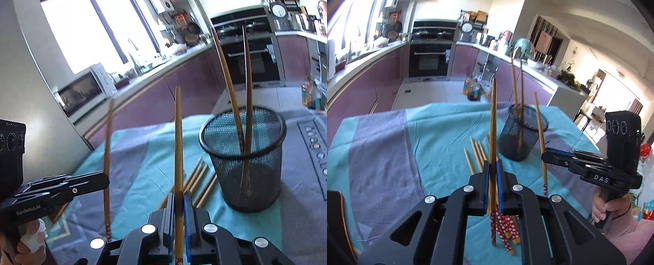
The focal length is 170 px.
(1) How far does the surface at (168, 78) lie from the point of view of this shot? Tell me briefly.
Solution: I'd estimate 1.17 m.
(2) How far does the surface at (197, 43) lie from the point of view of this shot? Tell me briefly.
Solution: I'd estimate 2.31 m.
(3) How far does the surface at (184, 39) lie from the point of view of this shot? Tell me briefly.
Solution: I'd estimate 2.35 m.
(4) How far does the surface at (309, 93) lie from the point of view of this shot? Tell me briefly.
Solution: I'd estimate 1.08 m.
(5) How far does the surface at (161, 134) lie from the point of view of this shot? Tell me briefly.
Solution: I'd estimate 0.38 m.
